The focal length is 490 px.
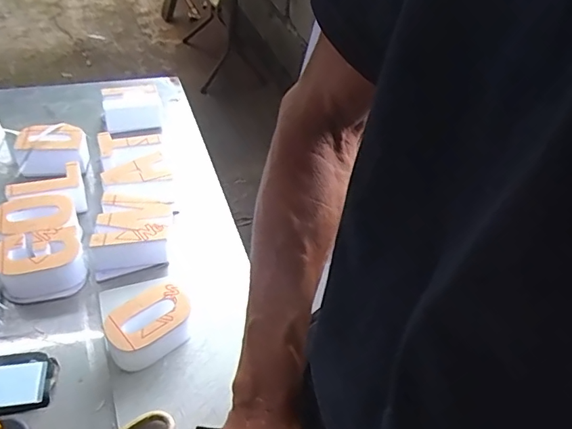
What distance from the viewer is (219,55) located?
2321 millimetres

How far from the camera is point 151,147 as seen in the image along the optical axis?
25.83 inches

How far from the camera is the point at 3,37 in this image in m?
2.272

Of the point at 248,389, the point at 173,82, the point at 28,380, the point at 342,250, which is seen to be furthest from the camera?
the point at 173,82

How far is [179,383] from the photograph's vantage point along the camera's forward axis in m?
0.476

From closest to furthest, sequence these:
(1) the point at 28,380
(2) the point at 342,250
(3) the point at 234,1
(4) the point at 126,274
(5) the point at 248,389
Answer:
(2) the point at 342,250 < (5) the point at 248,389 < (1) the point at 28,380 < (4) the point at 126,274 < (3) the point at 234,1

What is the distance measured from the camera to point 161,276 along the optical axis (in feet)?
1.853

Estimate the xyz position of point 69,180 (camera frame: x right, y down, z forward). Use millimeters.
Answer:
(-266, -42, 598)

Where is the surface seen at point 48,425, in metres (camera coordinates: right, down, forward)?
(-0.212, 0.189, 0.435)

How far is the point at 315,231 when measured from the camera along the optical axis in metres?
0.398

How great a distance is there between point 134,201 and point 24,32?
2298 millimetres

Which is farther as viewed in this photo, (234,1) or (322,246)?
(234,1)

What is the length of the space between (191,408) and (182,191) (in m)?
0.286

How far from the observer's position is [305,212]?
0.396 meters

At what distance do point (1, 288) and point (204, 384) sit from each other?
0.801 feet

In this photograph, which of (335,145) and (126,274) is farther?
(126,274)

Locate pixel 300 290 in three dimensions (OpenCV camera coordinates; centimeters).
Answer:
(1.2, 6.0, 39.0)

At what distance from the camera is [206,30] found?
249.1 cm

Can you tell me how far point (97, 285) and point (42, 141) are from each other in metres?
0.224

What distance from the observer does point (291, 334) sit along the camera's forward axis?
37.9 centimetres

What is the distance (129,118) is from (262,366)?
0.477 meters

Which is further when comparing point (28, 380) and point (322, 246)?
point (28, 380)

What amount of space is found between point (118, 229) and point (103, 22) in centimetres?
237.2
